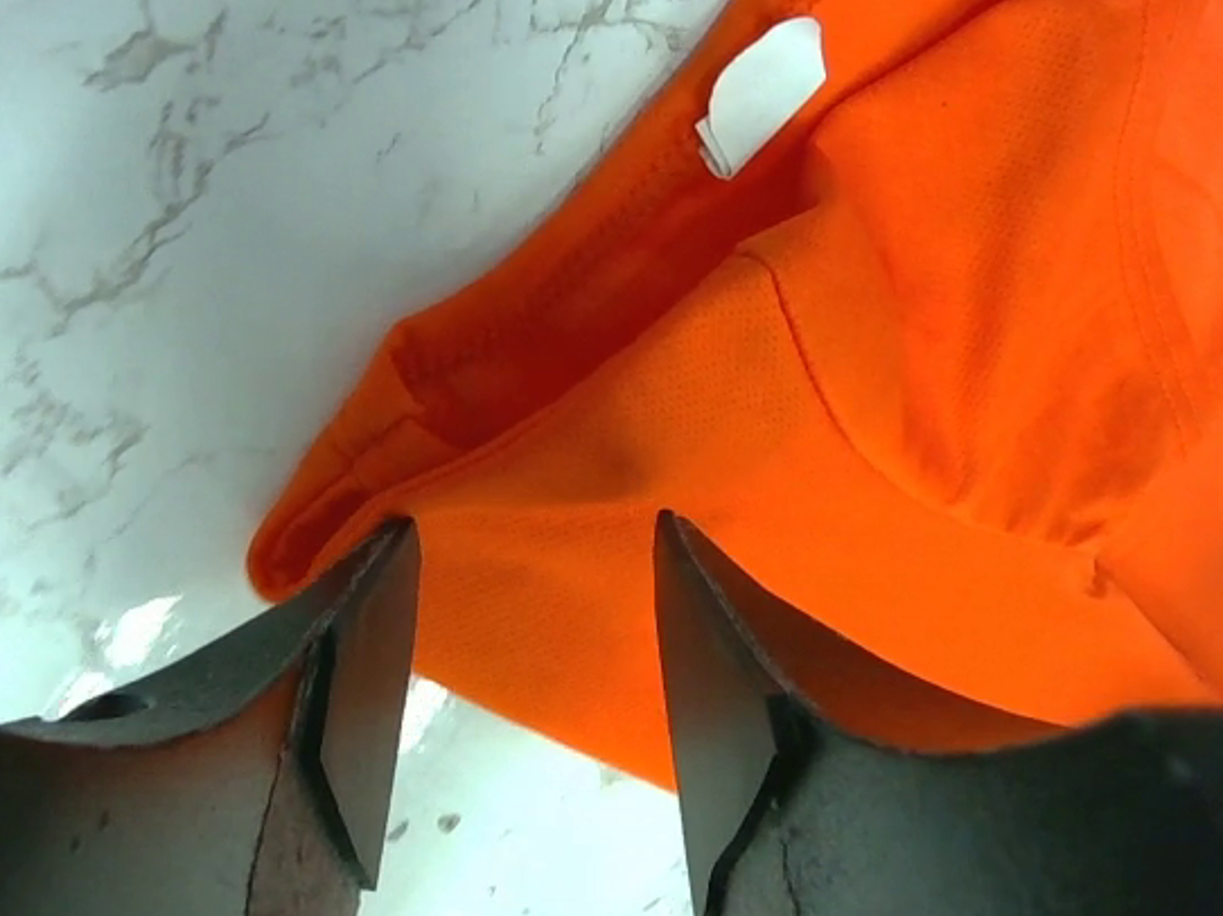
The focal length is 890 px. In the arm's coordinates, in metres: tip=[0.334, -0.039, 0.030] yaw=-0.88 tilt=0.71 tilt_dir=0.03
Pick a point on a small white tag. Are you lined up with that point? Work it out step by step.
Small white tag: at (770, 80)
Going straight down, the gripper lands at: (504, 520)
Gap right in the image ≈ 0.051 m
Gap up in the image ≈ 0.073 m
Image right, in the arm's axes = (cos(yaw), sin(yaw)) = (cos(-0.88), sin(-0.88)) = (0.637, -0.771)
Image up, in the arm's axes = (-sin(yaw), cos(yaw)) = (0.771, 0.637)
Move = gap right × image right + gap up × image up = 0.051 × (0.637, -0.771) + 0.073 × (0.771, 0.637) = (0.089, 0.007) m
New position = tip + move = (0.334, -0.039) + (0.089, 0.007) = (0.423, -0.032) m
Length of the move = √(0.089² + 0.007²) = 0.089 m
Lined up (within 0.02 m)? 0.089 ≥ 0.02, so no
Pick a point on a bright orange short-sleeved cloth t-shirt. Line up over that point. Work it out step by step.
Bright orange short-sleeved cloth t-shirt: at (926, 359)
Going straight down, the gripper lands at: (504, 520)
Gap right in the image ≈ 0.104 m
Gap up in the image ≈ 0.016 m
Image right, in the arm's axes = (cos(yaw), sin(yaw)) = (cos(-0.88), sin(-0.88)) = (0.637, -0.771)
Image up, in the arm's axes = (-sin(yaw), cos(yaw)) = (0.771, 0.637)
Move = gap right × image right + gap up × image up = 0.104 × (0.637, -0.771) + 0.016 × (0.771, 0.637) = (0.079, -0.070) m
New position = tip + move = (0.334, -0.039) + (0.079, -0.070) = (0.413, -0.109) m
Length of the move = √(0.079² + (-0.070)²) = 0.106 m
Lined up before the move (within 0.02 m)? 0.106 ≥ 0.02, so no
